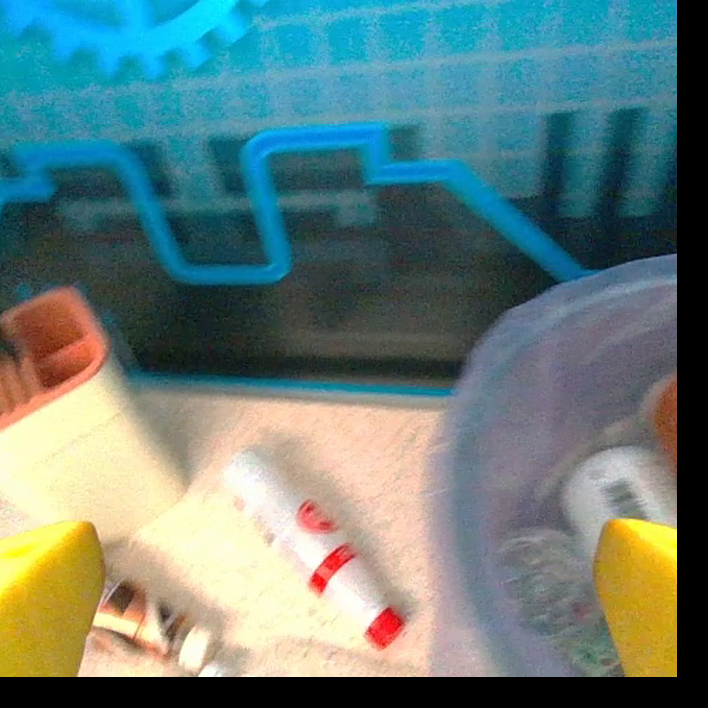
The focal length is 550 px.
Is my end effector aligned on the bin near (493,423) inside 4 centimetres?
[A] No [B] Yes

A

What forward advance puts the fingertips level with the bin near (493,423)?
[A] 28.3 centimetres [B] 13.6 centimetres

B

